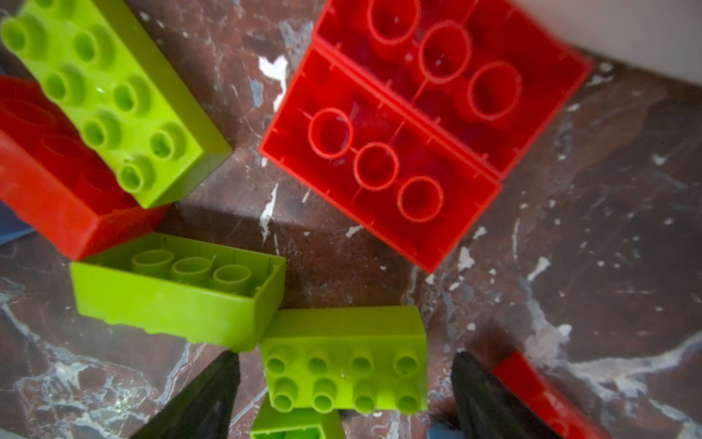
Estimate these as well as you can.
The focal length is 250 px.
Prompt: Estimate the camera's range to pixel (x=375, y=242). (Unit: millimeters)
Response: Approximately 101 millimeters

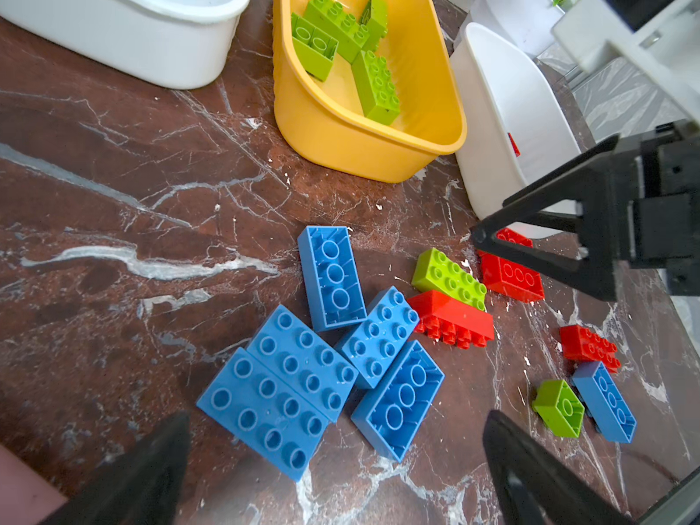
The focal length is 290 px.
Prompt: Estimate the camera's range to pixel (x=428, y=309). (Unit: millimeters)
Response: Approximately 219 millimeters

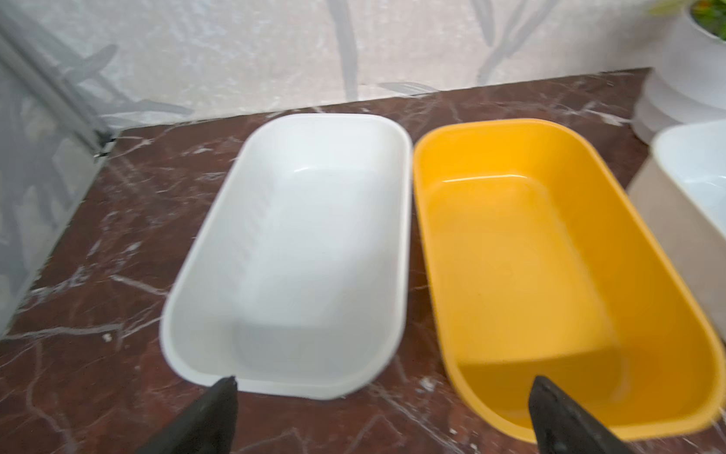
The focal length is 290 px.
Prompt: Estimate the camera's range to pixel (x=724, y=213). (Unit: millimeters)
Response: Approximately 266 millimeters

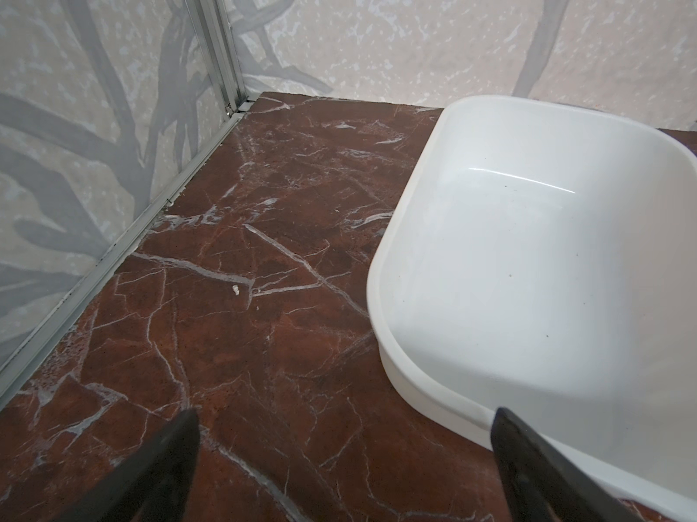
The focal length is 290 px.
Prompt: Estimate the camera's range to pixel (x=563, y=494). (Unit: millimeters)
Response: Approximately 65 millimeters

